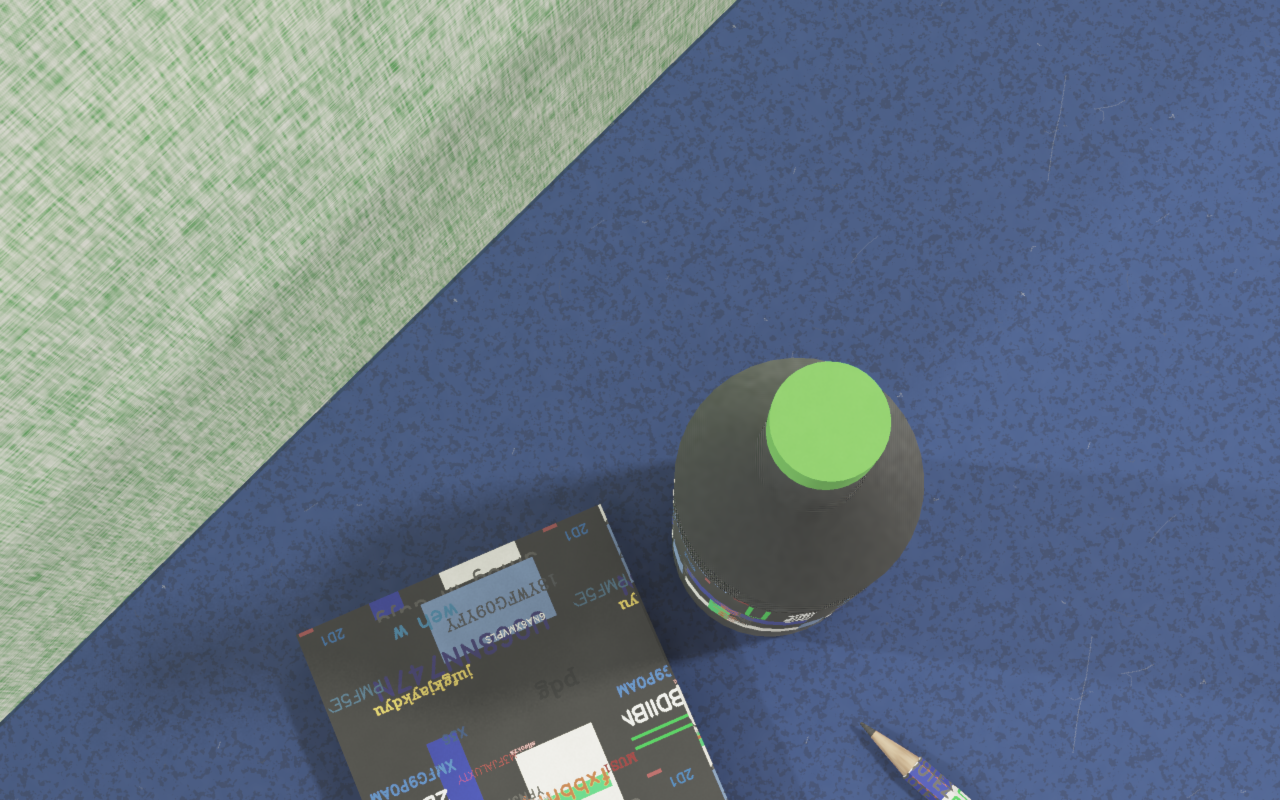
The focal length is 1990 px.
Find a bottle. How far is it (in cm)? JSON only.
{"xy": [792, 494], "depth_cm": 52.8}
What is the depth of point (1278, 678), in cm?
77.6
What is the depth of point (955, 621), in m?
0.781
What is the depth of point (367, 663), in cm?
75.9
